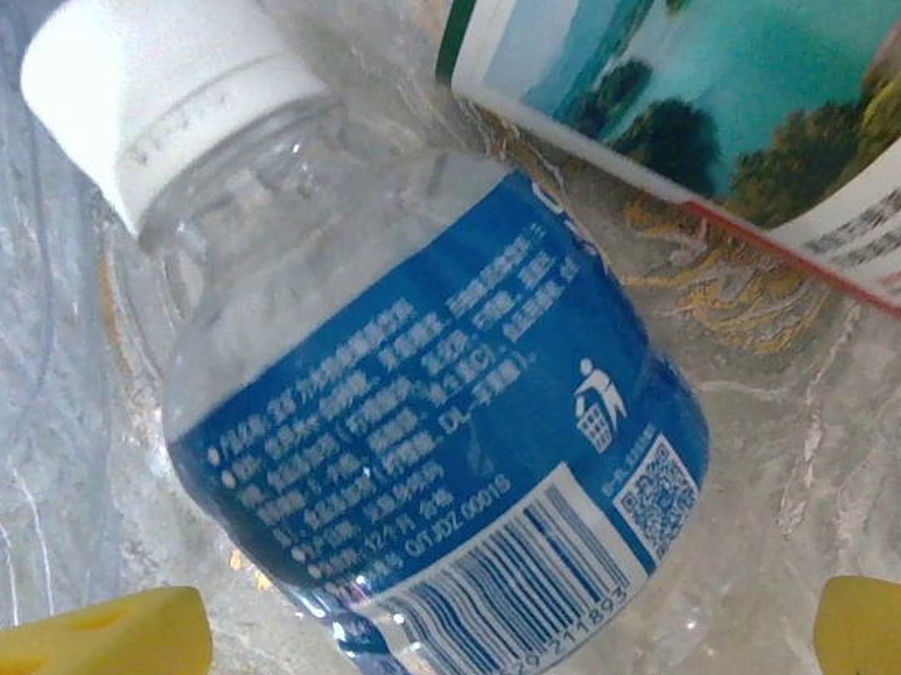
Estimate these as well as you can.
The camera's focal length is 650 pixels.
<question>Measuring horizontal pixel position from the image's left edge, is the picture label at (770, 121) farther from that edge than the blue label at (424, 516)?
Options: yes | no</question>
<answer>yes</answer>
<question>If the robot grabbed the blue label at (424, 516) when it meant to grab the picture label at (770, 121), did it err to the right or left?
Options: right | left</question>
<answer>left</answer>
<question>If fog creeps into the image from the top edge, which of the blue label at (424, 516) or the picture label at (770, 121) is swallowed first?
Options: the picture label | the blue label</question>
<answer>the picture label</answer>
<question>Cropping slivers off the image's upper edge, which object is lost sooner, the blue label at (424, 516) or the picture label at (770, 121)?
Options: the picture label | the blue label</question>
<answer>the picture label</answer>
